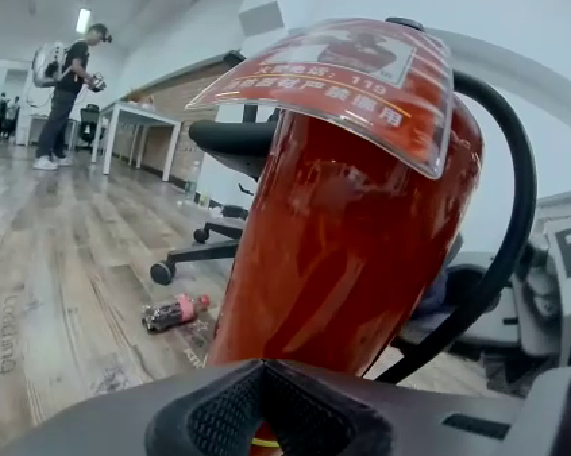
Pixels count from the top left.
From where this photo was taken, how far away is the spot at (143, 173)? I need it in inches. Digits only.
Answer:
93.6
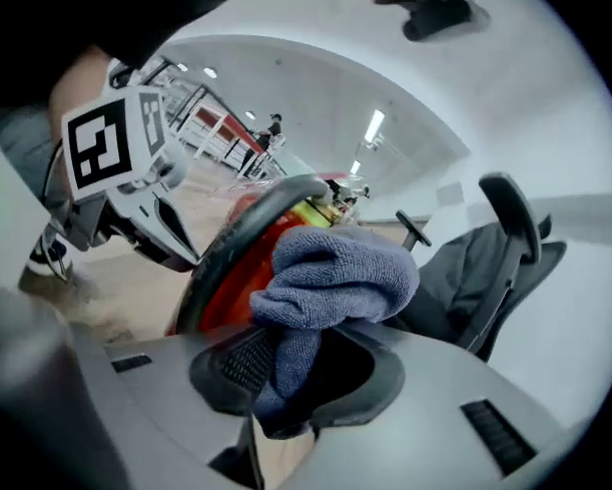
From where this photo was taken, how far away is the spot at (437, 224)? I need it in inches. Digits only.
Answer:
50.1
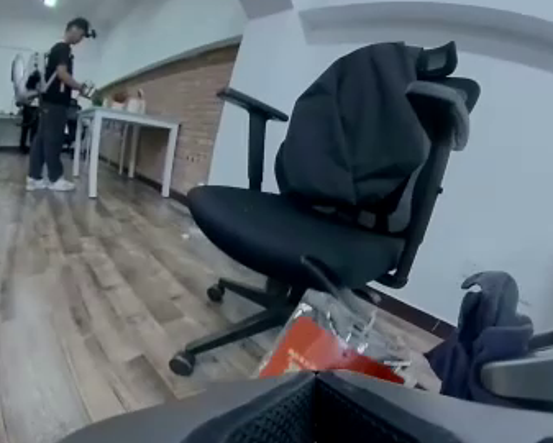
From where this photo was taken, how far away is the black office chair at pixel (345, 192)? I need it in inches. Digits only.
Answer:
28.9
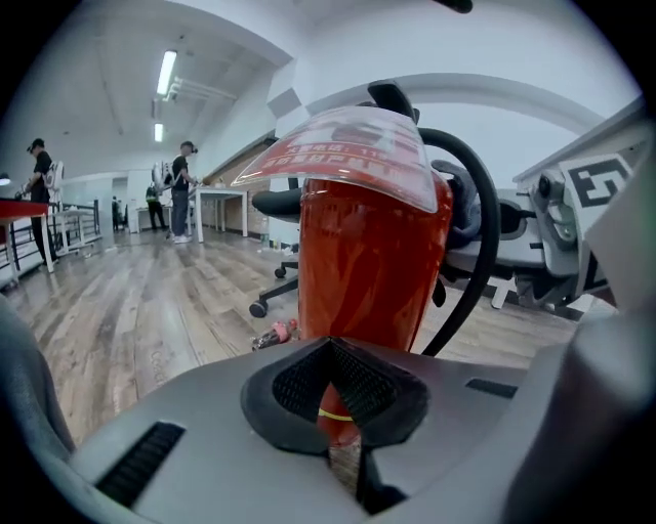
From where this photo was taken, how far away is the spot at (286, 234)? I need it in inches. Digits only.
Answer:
60.2
